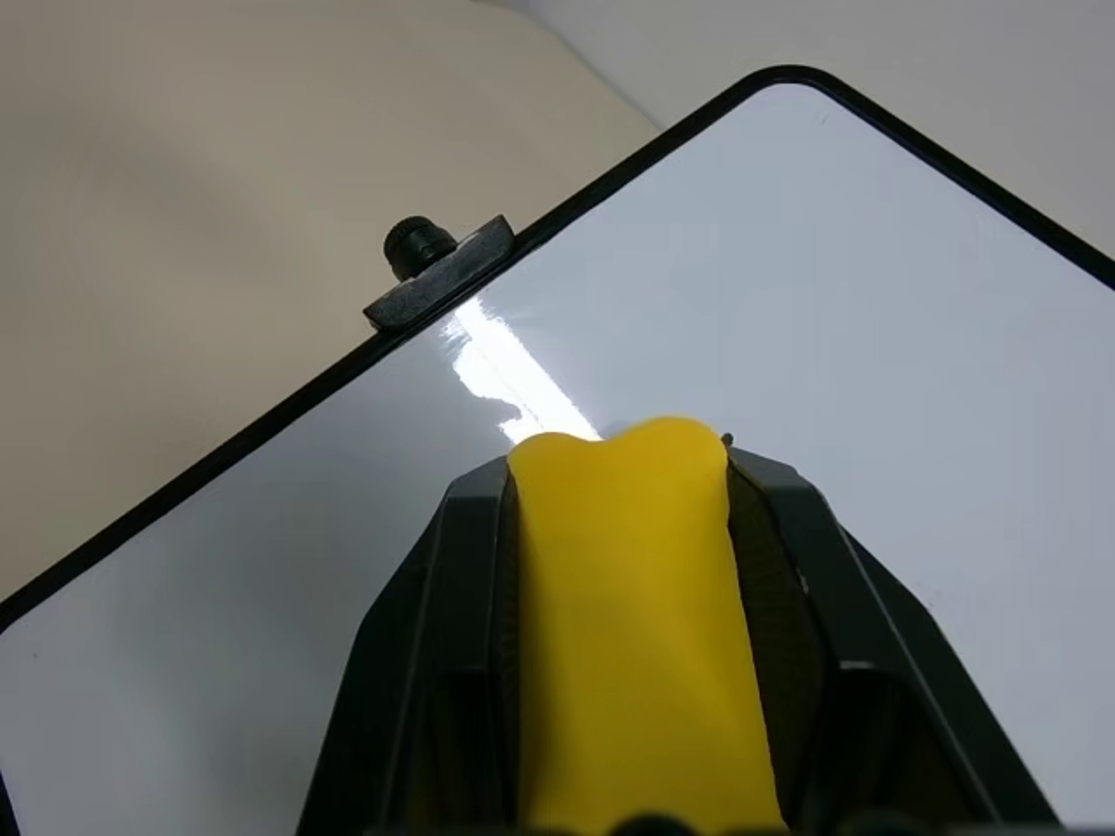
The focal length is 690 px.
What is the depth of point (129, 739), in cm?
10.5
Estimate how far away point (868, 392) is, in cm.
11.6
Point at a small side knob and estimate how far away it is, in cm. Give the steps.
Pixel: (413, 242)
Edges: (389, 262), (439, 227)
Span in the image = sqrt((439 - 389)**2 + (262 - 227)**2) = 61 px
True span ~ 1.2 cm
Depth = focal length * true span / span in the image = 690 * 1.2 / 61 = 13.6 cm
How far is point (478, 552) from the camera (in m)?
0.07
